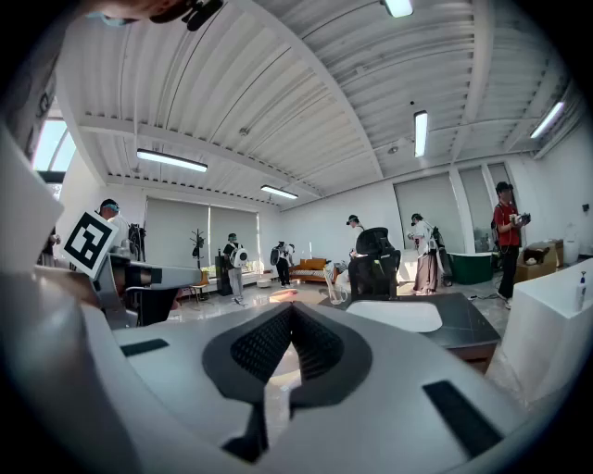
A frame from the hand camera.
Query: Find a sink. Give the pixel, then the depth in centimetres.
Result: <394, 315>, 57cm
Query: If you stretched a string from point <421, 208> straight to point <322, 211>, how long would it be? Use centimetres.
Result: Around 281cm.
